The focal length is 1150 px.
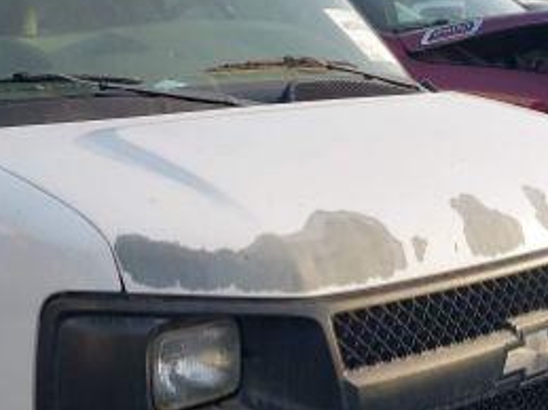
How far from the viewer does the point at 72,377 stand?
2.00 m

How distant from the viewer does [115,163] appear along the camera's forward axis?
230 centimetres

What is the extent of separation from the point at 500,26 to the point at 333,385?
428 centimetres

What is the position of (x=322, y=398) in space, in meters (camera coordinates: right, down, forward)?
(0.09, 0.35, 2.10)

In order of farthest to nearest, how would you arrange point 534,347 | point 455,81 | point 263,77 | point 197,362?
point 455,81 > point 263,77 > point 534,347 > point 197,362

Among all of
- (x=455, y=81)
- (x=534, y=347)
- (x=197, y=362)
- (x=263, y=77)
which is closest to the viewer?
(x=197, y=362)

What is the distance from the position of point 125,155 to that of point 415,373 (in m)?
0.72

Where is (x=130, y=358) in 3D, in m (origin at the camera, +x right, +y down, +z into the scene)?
(-0.25, 0.27, 1.98)

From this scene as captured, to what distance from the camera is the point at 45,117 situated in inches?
102

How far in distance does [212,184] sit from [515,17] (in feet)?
13.6

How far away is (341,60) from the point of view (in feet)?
11.4

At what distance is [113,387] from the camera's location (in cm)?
199

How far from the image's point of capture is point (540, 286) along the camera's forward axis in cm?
256

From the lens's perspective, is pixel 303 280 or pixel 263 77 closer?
pixel 303 280

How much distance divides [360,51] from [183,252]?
5.60ft

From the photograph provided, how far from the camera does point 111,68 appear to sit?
2.95m

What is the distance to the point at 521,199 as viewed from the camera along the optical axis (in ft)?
8.45

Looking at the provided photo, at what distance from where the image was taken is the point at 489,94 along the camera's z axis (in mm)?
5990

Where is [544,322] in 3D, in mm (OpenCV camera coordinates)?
(567, 251, 2531)

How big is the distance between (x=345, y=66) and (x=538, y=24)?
2868 mm

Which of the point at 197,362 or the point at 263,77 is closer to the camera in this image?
the point at 197,362

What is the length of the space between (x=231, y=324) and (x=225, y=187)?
0.99 feet
